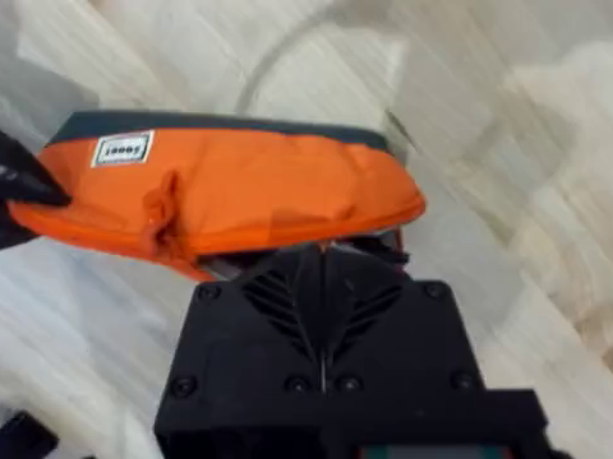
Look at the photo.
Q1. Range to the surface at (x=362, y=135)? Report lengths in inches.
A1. Close to 11.2 inches.

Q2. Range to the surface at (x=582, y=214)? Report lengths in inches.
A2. Close to 11.3 inches.

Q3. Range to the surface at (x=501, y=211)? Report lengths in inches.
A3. Close to 11.6 inches.

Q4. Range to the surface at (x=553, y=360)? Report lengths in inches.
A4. Close to 13.1 inches.

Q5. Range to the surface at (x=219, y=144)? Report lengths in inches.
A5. Close to 10.1 inches.

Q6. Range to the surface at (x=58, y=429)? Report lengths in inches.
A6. Close to 17.0 inches.

